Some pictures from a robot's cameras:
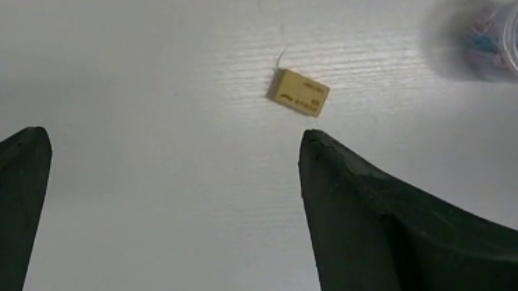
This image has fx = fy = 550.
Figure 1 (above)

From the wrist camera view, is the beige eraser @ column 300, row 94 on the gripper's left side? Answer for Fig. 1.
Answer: no
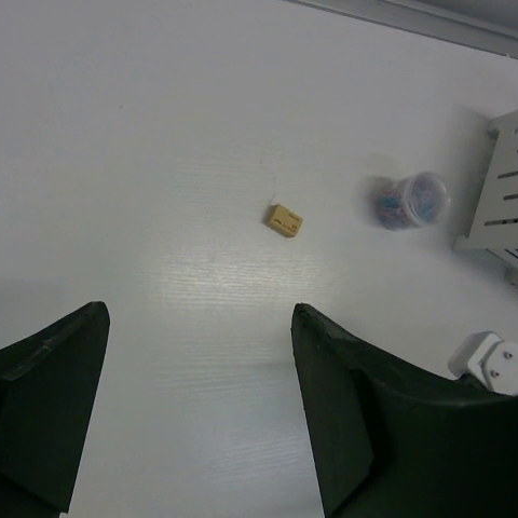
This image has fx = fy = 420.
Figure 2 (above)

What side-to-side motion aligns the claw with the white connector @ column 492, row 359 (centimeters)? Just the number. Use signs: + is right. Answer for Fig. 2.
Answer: 21.8
